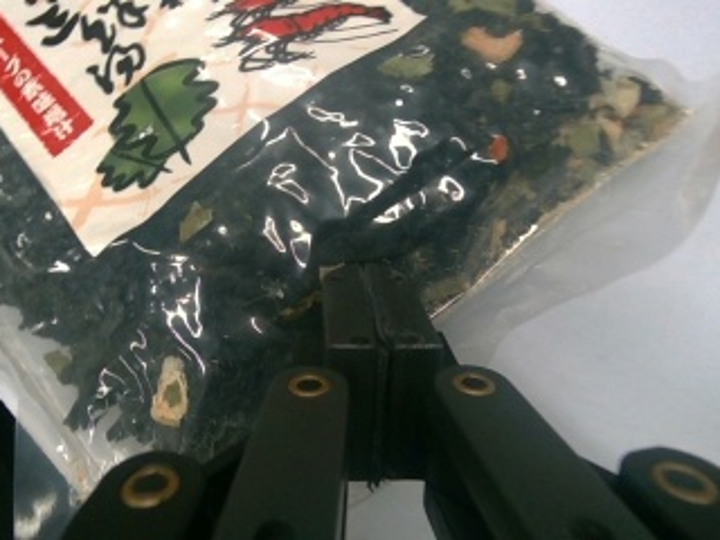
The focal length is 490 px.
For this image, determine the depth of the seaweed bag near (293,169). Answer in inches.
Around 3.7 inches.
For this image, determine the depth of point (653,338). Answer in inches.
Around 4.8 inches.
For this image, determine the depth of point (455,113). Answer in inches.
Around 3.9 inches.
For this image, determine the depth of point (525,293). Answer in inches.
Around 4.5 inches.
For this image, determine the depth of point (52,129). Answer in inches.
Around 4.7 inches.
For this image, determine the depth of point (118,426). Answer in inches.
Around 3.6 inches.
